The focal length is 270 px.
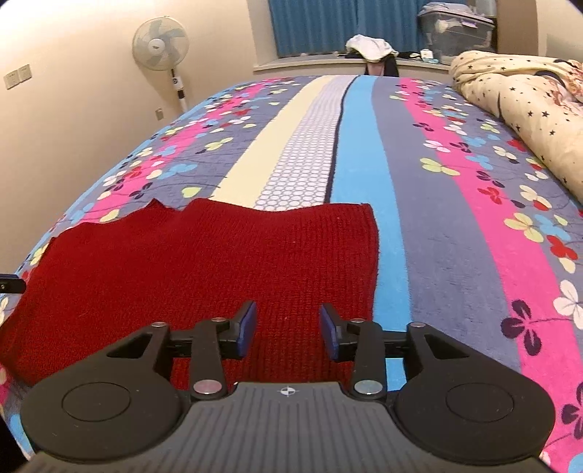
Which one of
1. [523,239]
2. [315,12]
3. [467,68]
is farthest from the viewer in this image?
[315,12]

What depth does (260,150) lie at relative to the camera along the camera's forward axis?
22.73 inches

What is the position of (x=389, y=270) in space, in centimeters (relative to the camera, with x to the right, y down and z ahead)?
(10.9, 2.9, 28.1)

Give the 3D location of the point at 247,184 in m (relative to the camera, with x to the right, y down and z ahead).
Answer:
(-0.072, -0.103, 0.466)

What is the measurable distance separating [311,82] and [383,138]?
0.830 m

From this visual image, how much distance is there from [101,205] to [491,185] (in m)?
0.807

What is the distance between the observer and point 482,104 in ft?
2.418

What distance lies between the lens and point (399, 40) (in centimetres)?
179.2

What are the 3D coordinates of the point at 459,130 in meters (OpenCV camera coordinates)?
(0.484, -0.321, 0.613)

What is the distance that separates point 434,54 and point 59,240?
2439 millimetres

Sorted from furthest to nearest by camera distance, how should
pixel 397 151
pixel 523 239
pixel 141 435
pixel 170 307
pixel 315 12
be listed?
1. pixel 315 12
2. pixel 397 151
3. pixel 523 239
4. pixel 170 307
5. pixel 141 435

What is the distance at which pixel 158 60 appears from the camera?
148.5 cm

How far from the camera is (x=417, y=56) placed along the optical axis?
1607 mm

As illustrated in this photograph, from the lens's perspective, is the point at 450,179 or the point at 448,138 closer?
the point at 450,179

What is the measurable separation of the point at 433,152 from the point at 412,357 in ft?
1.821

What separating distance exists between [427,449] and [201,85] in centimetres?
236.4

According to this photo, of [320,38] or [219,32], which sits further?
[320,38]

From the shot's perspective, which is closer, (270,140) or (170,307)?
(170,307)

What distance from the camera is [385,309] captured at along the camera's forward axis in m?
0.247

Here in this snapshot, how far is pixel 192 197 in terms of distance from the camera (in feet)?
1.519

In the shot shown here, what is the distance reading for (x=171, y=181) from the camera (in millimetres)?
530

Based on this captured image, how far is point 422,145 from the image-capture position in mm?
528

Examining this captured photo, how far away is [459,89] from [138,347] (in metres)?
1.409
